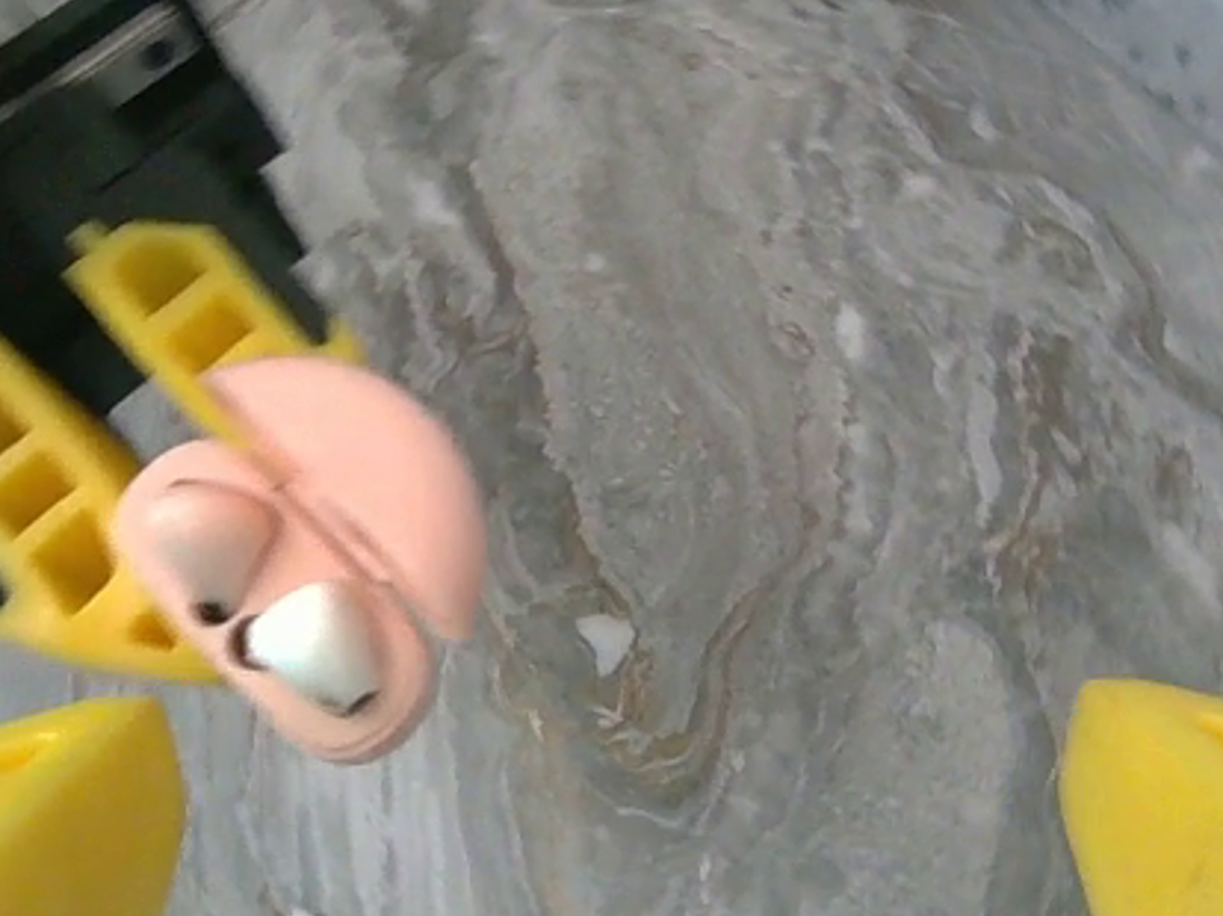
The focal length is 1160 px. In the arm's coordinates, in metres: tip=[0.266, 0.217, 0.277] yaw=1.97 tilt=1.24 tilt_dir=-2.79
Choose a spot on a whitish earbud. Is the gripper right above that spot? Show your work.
Whitish earbud: pixel (314, 639)
Spot straight below the gripper: below the picture
Error right in the picture ≈ -0.032 m
Error up in the picture ≈ 0.029 m
Picture right, in the arm's axes = (cos(yaw), sin(yaw)) = (cos(1.97), sin(1.97)) = (-0.389, 0.921)
Picture up, in the arm's axes = (-sin(yaw), cos(yaw)) = (-0.921, -0.389)
Move = error right × picture right + error up × picture up = -0.032 × (-0.389, 0.921) + 0.029 × (-0.921, -0.389) = (-0.014, -0.041) m
New position = tip + move = (0.266, 0.217) + (-0.014, -0.041) = (0.252, 0.176) m
Distance to move = √((-0.014)² + (-0.041)²) = 0.043 m
Lined up (within 0.02 m)? 0.043 ≥ 0.02, so no
